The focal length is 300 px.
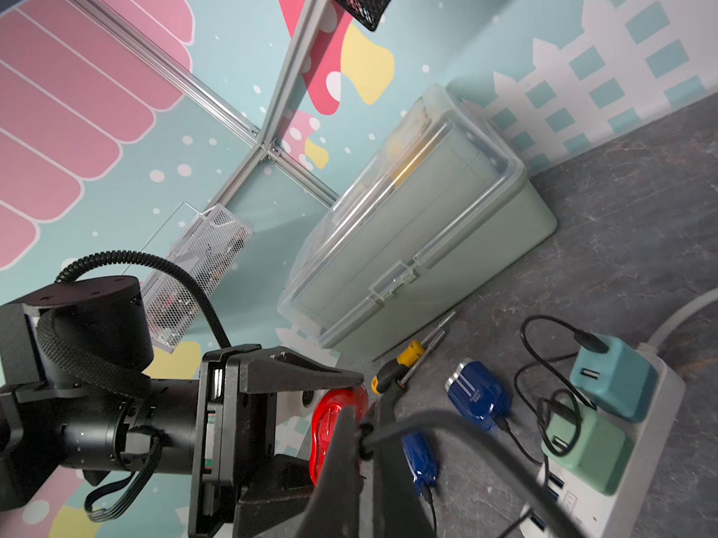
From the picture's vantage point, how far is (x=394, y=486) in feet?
0.215

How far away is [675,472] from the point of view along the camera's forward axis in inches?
8.21

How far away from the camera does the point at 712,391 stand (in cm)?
21.4

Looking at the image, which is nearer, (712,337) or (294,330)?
(712,337)

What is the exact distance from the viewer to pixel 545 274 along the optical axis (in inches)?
14.80

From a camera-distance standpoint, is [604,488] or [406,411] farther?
[406,411]

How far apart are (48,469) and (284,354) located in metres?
0.159

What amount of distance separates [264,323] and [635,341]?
0.671 meters

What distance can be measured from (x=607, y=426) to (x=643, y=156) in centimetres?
31.8

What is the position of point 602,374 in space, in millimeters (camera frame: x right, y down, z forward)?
(164, 66, 203)

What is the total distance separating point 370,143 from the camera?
0.658 meters

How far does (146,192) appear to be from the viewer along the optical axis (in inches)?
26.19

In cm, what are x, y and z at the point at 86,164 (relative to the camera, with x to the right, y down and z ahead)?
(-56.6, -20.3, 62.5)

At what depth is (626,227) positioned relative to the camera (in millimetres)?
323

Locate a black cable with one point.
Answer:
[432,416]

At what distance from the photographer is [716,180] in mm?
276

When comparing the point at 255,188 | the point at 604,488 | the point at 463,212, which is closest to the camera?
the point at 604,488

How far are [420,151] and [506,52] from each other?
0.696 feet
